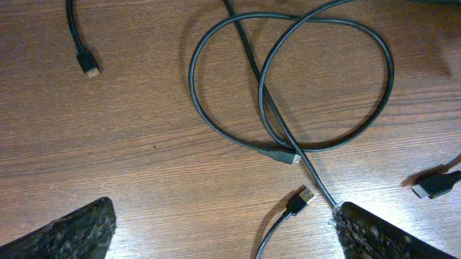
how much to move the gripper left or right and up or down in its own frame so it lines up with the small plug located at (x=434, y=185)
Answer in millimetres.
To line the gripper up with the small plug located at (x=434, y=185) in its own frame, it should move 218 millimetres to the right and 90 millimetres down.
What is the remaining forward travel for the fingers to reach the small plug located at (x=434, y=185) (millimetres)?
To be level with the small plug located at (x=434, y=185), the gripper must still advance 125 millimetres.
